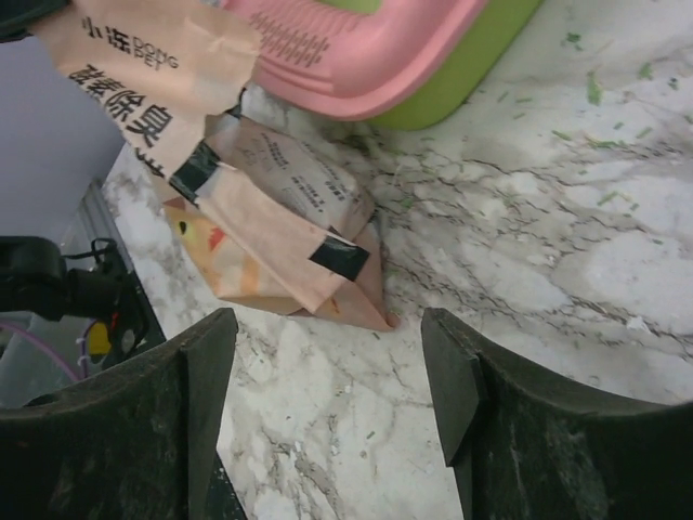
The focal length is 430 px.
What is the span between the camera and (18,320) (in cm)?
74.5

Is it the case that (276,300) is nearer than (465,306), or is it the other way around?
(276,300)

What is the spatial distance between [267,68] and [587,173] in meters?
0.241

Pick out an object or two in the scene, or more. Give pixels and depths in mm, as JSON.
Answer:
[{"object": "pouch", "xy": [271, 211], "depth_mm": 219}, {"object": "litter box", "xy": [368, 54], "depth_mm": 249}]

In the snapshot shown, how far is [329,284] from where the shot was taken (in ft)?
0.716

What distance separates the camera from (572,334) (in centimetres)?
23.9

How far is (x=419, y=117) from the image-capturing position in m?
0.318

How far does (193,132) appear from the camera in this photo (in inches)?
9.30

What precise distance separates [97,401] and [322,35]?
0.289m

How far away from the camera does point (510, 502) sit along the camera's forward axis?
0.078 m

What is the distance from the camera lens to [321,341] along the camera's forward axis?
35.1 cm

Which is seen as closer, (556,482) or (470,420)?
(556,482)

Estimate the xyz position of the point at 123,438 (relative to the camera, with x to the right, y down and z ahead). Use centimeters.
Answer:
(-3.8, 3.0, 7.2)

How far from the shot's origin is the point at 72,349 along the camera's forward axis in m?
0.649

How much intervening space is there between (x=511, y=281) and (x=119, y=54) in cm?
27.7

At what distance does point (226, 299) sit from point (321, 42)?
185mm

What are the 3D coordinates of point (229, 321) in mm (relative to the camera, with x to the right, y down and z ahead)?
(-39, 20, 141)
